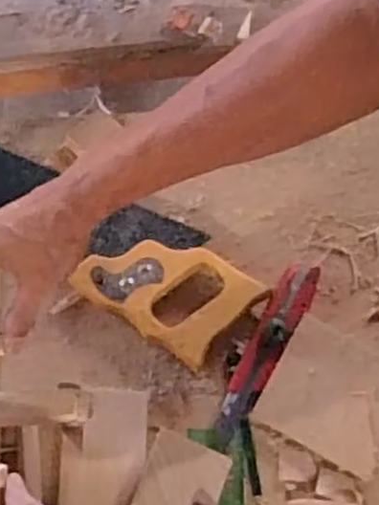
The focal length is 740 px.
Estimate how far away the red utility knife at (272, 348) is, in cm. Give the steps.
Opposite edges: (307, 267), (226, 407)
Actual size across the view ≈ 13.3 cm
Apparent size = sqrt((307 - 226)^2 + (407 - 267)^2) = 162 px
Depth = focal length * actual size / apparent size = 740 * 13.3 / 162 = 60.8 cm
